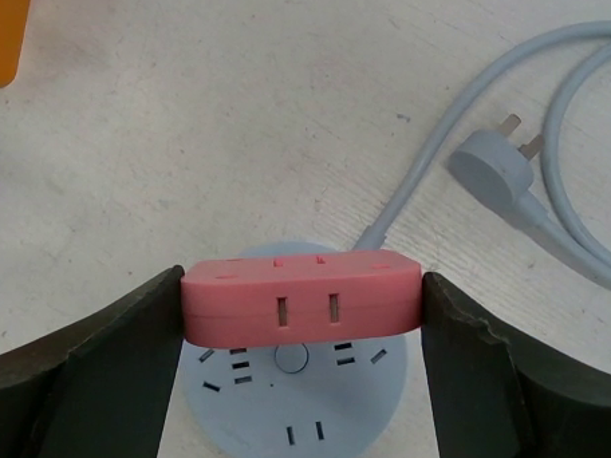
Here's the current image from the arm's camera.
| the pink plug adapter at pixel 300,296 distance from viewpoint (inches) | 5 |
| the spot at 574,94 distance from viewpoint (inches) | 10 |
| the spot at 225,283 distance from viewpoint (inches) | 5 |
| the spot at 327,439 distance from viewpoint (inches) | 9 |
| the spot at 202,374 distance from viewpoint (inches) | 9 |
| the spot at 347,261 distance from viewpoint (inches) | 6 |
